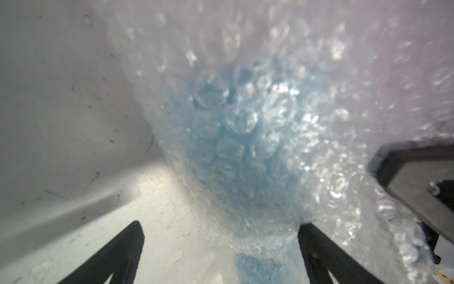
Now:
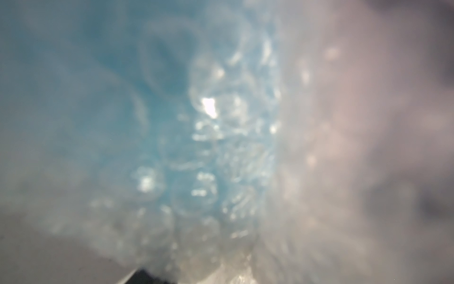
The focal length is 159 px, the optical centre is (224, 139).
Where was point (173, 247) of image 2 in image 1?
moved
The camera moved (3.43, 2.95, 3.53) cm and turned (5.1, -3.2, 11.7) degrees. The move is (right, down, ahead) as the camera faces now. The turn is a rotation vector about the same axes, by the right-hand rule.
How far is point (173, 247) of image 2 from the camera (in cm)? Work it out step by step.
Match in image 1: it moved, so can't triangulate
Estimated depth ≈ 7.3 cm
